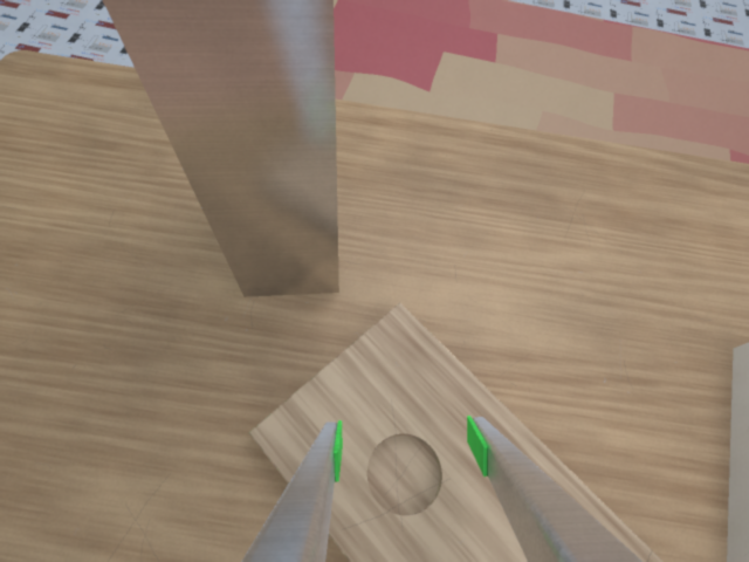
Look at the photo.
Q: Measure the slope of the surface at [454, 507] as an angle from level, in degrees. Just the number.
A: 0
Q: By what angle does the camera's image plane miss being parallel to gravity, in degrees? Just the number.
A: 64
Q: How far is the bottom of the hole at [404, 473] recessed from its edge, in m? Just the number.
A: 0.005
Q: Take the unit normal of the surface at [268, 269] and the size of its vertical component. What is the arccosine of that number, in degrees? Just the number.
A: 90
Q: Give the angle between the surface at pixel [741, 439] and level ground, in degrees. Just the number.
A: 90
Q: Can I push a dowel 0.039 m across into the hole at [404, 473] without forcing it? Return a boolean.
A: False
